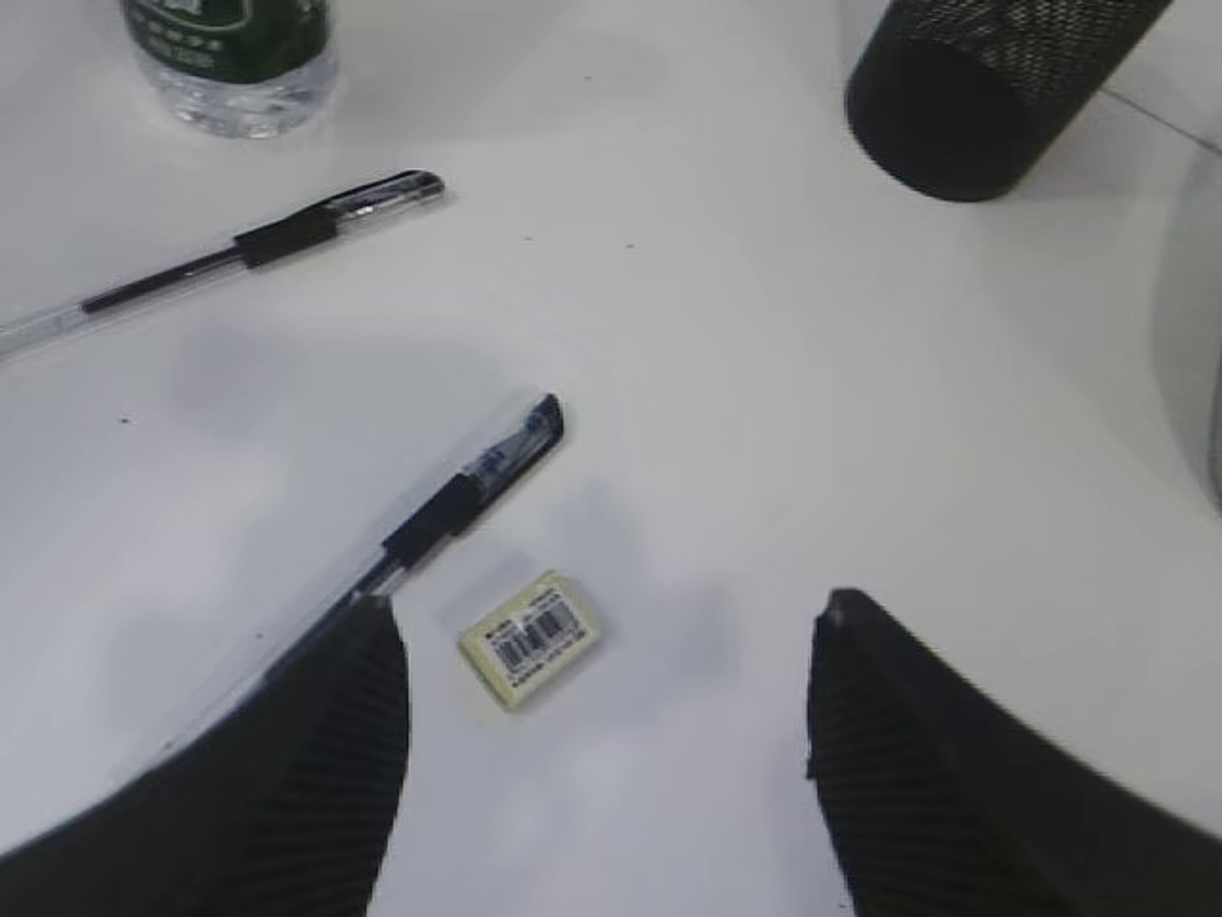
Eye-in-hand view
Width of the yellow eraser located at (545, 629) greater than 5 centimetres? Answer yes or no.
No
What would a ruler say the yellow eraser located at (545, 629) is, lengthwise, in cm? No need to be exact. Spell it out.
Three centimetres
From this vantage point, how far off is the yellow eraser located at (545, 629), in cm? No need to be exact. Spell it out.
Twenty-five centimetres
What distance is there between the pen located at (312, 228) and the yellow eraser located at (545, 629), in cm? No need to be exact. Spell it out.
Fifteen centimetres
